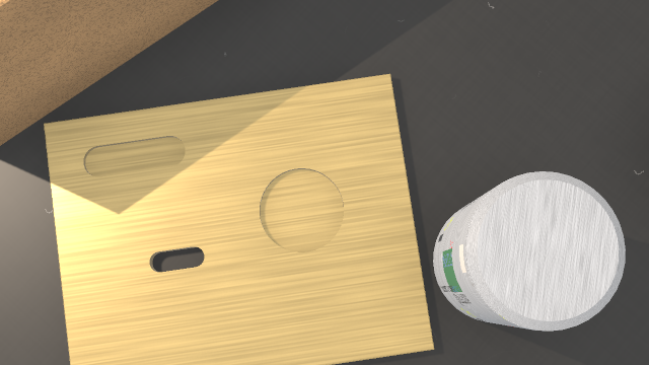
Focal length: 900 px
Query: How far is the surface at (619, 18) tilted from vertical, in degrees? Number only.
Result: 90
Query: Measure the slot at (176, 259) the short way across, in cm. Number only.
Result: 1.1
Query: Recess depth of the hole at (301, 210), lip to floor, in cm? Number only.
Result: 0.4
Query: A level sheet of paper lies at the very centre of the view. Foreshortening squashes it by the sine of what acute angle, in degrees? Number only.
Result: 83
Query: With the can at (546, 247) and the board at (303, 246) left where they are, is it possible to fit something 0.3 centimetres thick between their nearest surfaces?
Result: yes
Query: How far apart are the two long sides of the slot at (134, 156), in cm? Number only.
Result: 1.7
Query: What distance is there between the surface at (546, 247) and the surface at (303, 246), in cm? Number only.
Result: 15.6
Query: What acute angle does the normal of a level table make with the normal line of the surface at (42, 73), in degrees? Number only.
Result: 90
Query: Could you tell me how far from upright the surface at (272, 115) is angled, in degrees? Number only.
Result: 90
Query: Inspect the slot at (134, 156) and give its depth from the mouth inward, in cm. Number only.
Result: 0.4
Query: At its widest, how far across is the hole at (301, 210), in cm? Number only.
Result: 4.6
